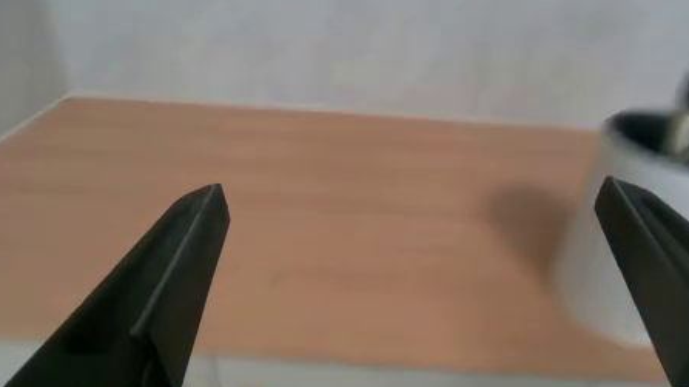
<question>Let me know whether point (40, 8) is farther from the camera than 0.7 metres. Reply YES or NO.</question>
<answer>YES</answer>
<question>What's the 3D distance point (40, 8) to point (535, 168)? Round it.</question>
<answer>approximately 0.88 metres</answer>
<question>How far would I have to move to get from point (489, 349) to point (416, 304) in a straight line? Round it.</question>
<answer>approximately 0.09 metres</answer>
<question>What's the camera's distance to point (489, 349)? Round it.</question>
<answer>approximately 0.48 metres</answer>
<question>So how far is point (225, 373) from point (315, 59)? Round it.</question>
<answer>approximately 0.60 metres</answer>
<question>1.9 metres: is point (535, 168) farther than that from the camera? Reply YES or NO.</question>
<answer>NO</answer>
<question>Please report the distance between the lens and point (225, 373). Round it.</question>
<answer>approximately 0.49 metres</answer>
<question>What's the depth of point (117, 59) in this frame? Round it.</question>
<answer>approximately 0.95 metres</answer>
